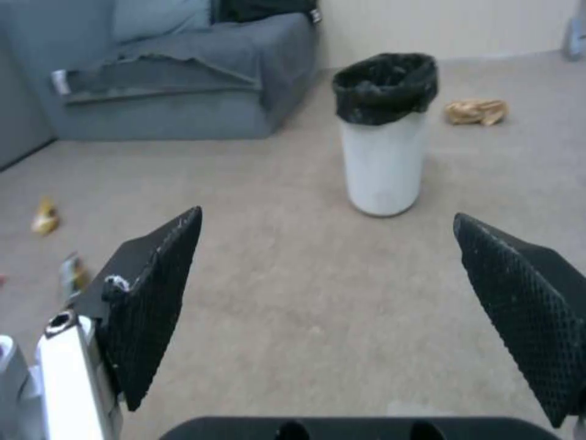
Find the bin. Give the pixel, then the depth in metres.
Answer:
(384, 134), 0.666 metres

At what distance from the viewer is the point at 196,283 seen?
2.365 ft

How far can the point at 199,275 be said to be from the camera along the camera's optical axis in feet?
2.417

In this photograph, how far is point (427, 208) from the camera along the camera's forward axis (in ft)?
2.530

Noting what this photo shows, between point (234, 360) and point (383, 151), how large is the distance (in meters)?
0.467

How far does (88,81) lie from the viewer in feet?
4.544

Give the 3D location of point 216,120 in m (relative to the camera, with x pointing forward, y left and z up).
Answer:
(1.274, 0.326, 0.338)

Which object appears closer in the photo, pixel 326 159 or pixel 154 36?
pixel 326 159

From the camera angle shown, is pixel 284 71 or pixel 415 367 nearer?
pixel 415 367

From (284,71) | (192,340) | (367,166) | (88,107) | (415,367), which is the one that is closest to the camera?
(415,367)

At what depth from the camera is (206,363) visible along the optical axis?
0.570 metres

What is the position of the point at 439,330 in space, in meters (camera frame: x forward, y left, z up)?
(0.538, -0.263, -0.140)

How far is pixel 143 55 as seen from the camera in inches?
48.50

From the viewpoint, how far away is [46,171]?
1.423 m

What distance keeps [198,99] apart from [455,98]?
1061 mm

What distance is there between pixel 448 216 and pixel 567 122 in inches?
22.71

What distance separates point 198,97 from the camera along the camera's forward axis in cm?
125.3

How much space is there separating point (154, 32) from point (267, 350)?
1554 mm
